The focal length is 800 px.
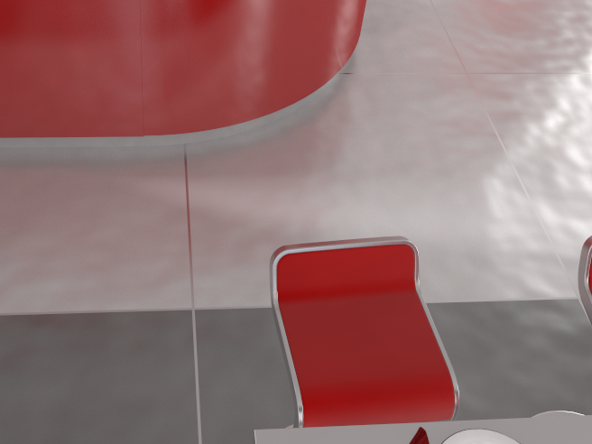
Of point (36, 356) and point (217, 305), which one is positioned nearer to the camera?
point (36, 356)

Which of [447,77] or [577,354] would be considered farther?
[447,77]

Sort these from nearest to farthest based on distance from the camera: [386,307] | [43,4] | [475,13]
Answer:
1. [386,307]
2. [43,4]
3. [475,13]

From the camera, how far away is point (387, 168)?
144 inches

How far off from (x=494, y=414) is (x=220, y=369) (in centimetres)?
94

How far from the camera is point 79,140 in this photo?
3507 mm

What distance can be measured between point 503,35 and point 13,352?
3187mm

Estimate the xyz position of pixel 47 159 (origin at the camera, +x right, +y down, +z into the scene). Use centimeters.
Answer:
(-110, -28, 345)

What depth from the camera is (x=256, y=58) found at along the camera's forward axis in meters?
3.40

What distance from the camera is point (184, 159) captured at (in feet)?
11.6

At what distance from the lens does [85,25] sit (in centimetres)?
305

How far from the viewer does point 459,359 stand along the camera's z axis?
2956mm

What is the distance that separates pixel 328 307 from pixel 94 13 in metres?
1.63

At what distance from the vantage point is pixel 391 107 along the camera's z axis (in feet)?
13.0

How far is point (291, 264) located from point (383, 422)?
0.45m

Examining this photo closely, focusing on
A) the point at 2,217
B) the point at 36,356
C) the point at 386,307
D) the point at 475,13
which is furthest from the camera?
the point at 475,13

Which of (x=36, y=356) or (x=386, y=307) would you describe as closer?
(x=386, y=307)

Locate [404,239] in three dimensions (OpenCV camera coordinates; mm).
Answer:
(285, 45, 2143)

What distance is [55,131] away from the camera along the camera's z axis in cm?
340

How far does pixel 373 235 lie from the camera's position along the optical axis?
335 cm

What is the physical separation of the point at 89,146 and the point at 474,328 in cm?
181

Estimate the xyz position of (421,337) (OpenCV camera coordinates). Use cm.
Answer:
(32, 29, 207)

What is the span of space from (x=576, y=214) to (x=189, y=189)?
1.67 metres
